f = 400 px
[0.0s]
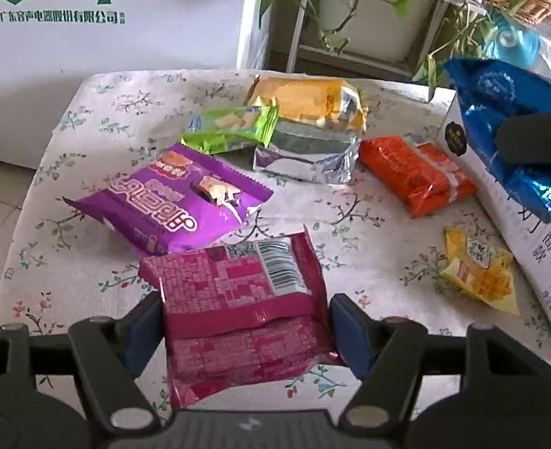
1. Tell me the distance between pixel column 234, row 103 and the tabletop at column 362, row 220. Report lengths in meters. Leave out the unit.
0.200
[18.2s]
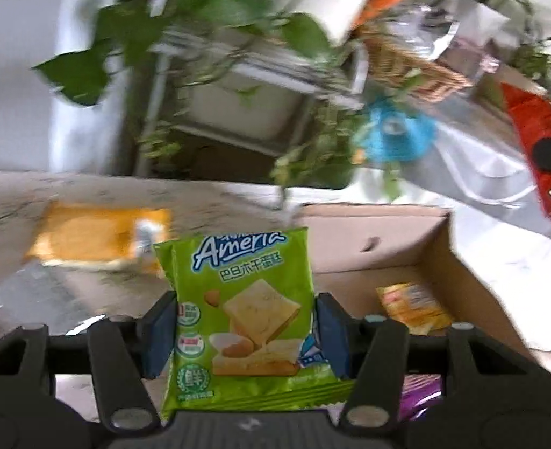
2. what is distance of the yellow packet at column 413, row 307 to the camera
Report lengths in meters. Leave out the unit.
0.360
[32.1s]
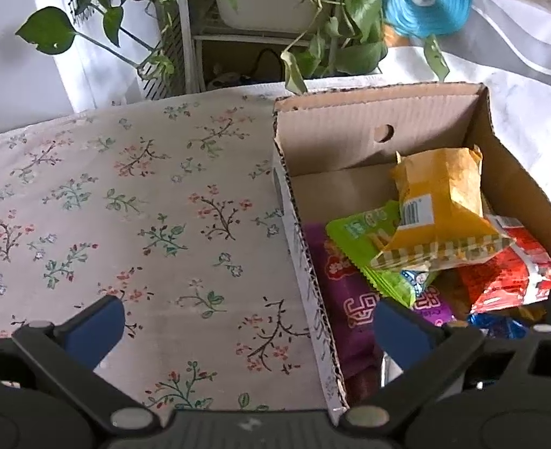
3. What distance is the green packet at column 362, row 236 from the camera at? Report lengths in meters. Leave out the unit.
0.240
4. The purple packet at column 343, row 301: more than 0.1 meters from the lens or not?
Yep
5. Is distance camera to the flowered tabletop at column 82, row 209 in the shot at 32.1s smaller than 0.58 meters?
Yep
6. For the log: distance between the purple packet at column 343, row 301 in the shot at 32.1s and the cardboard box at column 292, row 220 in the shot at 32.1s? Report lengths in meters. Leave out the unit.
0.063
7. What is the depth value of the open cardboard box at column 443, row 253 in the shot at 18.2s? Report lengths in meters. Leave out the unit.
0.410
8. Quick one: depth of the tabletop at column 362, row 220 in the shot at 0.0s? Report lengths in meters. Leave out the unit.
0.306
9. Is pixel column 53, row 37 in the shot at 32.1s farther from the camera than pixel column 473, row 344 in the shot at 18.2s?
Yep
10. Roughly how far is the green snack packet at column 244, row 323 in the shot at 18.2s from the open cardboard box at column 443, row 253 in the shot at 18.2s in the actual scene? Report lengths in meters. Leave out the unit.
0.338
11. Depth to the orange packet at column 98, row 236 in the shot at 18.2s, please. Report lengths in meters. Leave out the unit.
0.291
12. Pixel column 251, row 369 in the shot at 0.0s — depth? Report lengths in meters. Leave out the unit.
0.116
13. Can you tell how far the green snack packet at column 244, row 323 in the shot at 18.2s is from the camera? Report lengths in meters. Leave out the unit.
0.132
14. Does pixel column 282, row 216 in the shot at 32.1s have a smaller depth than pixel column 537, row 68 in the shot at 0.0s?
Yep
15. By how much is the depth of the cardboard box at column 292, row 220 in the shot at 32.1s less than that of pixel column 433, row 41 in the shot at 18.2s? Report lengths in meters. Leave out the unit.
0.321
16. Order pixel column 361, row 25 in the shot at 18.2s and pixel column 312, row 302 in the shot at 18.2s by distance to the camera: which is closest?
pixel column 312, row 302 in the shot at 18.2s
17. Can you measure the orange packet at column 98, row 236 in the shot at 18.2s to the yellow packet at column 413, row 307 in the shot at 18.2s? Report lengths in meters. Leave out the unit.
0.286
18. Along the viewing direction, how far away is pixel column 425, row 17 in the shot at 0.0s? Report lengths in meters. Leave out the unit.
0.630
